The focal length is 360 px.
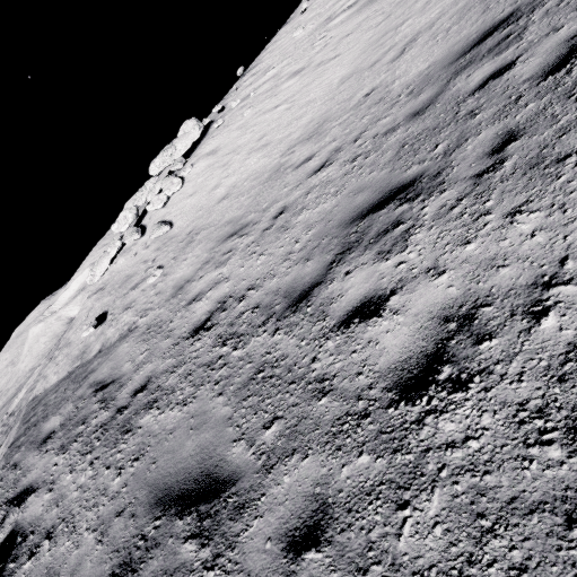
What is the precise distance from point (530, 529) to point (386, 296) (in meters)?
2.13

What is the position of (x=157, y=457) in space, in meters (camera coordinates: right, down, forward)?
(-1.55, 2.00, 4.15)

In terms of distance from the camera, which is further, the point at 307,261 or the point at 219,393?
the point at 307,261

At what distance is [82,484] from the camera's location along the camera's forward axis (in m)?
4.62

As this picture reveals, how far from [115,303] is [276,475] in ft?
28.9

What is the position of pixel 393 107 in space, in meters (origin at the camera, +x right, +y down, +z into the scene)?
(2.07, -3.59, 7.36)

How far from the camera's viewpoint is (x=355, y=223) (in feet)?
16.7

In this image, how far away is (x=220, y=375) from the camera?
184 inches

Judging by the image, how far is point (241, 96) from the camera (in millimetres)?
17489

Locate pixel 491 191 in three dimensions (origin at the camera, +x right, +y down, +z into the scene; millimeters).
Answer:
(1932, -928, 3571)

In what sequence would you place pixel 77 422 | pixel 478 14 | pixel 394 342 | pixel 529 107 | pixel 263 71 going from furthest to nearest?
pixel 263 71, pixel 478 14, pixel 77 422, pixel 529 107, pixel 394 342

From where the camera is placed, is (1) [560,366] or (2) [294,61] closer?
(1) [560,366]

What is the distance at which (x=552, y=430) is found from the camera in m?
2.00

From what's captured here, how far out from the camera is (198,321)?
6.26 meters

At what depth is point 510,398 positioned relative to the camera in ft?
7.36

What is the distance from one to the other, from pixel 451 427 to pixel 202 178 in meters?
12.2

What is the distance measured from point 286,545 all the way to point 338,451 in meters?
0.72

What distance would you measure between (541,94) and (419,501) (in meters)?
4.38

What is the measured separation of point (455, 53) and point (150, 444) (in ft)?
27.4

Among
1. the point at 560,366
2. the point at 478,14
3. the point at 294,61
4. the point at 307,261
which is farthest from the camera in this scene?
the point at 294,61

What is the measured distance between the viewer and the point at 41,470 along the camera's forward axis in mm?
5549

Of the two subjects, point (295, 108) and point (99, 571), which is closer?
point (99, 571)

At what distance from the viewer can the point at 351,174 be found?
6469 mm
